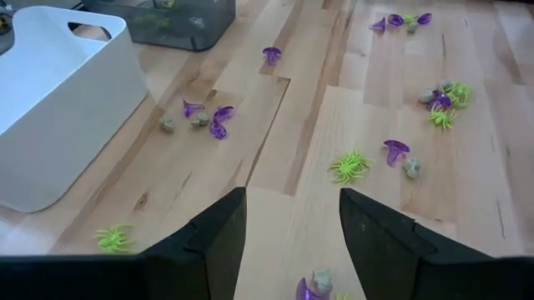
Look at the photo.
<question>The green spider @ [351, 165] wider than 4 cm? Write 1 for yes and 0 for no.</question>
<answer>0</answer>
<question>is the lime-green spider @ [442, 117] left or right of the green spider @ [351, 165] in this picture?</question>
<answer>right</answer>
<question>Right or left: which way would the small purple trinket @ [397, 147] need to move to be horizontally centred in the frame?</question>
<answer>left</answer>
